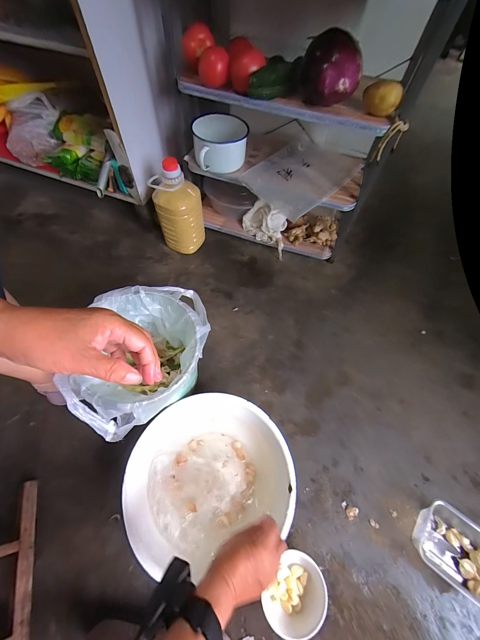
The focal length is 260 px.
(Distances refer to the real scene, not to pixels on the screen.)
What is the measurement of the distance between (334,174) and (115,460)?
858mm

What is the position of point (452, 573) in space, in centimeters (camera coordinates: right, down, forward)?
(39.6, 47.2, 48.6)

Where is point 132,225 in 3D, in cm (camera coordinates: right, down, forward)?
(-35.8, -31.3, 86.7)

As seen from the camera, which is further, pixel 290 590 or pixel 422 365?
pixel 422 365

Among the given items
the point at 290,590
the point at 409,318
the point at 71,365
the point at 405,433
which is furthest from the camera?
the point at 409,318

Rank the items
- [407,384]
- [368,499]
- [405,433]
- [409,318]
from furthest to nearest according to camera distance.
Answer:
[409,318] > [407,384] > [405,433] > [368,499]

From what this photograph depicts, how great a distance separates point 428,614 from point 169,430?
0.57m

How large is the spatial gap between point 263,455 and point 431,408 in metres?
0.43

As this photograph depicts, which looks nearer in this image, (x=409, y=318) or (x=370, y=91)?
(x=370, y=91)

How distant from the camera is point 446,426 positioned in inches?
24.17

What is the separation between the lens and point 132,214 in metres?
0.84

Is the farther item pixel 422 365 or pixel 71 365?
pixel 422 365

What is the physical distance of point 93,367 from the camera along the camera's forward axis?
216mm

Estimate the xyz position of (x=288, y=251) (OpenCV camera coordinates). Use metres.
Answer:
(0.153, -0.216, 0.818)

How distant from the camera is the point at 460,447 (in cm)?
58.8

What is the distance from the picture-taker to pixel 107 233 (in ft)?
2.77

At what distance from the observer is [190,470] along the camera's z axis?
1.782 ft

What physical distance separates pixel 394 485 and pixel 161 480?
487 mm

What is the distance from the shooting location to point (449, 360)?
692 mm

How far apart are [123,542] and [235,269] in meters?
0.68

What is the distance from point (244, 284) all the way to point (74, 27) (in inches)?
27.83

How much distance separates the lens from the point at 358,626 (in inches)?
17.81

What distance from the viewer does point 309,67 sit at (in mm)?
502
